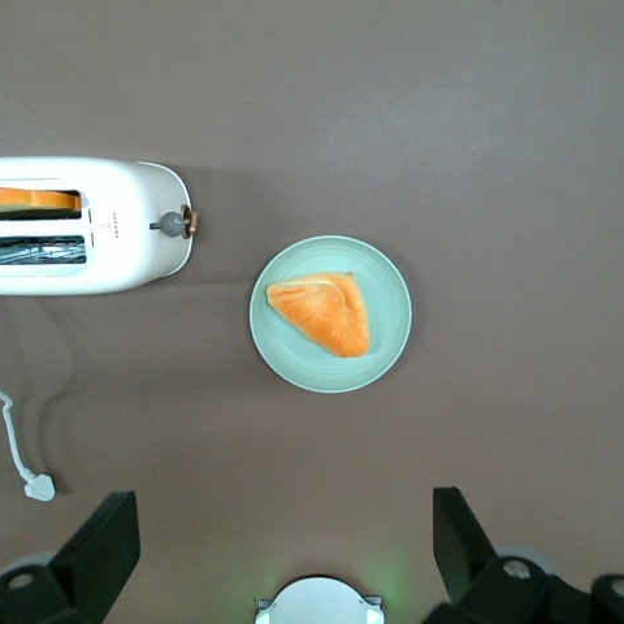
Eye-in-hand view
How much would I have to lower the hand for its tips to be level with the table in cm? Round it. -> Around 48 cm.
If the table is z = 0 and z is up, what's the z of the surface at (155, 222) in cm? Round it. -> Around 14 cm.
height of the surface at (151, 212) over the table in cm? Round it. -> Around 14 cm.
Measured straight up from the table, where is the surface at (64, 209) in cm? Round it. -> Around 15 cm.
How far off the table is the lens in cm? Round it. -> Around 62 cm.
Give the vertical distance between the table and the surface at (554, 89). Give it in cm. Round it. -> Around 0 cm.
